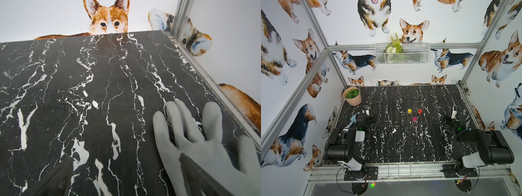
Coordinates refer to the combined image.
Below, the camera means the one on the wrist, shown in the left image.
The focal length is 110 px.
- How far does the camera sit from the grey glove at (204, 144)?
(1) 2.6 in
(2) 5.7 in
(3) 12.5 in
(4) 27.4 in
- (2) 5.7 in
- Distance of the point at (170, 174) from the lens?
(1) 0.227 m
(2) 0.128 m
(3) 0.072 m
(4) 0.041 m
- (2) 0.128 m
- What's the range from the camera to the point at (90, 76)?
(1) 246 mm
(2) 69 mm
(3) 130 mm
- (1) 246 mm
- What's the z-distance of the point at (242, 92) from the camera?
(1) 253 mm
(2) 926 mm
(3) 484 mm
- (1) 253 mm
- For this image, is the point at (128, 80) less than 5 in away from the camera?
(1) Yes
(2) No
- (2) No
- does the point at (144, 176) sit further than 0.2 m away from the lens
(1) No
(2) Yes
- (1) No
